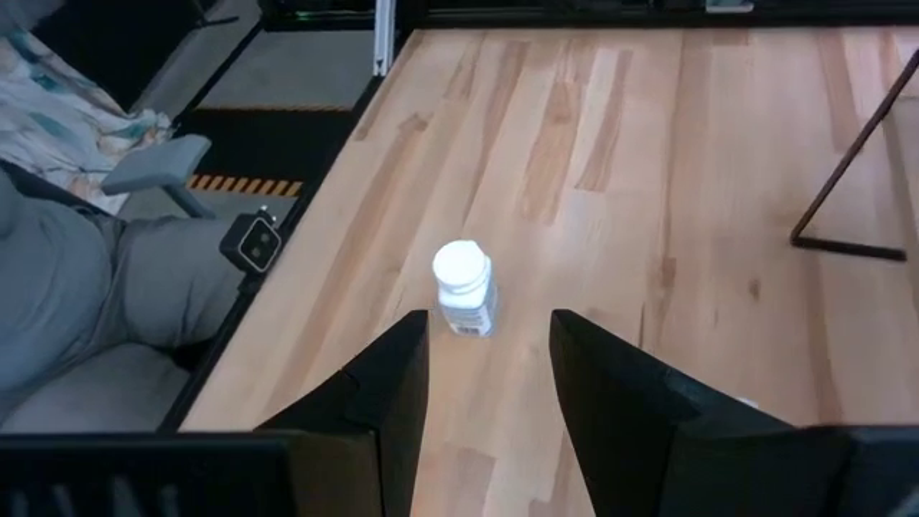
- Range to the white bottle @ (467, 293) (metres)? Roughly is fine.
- About 0.35 metres
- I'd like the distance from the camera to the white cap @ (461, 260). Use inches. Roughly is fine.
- About 14 inches
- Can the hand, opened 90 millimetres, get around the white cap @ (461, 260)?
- Yes
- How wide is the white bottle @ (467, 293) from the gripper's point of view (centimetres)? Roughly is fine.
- About 4 centimetres
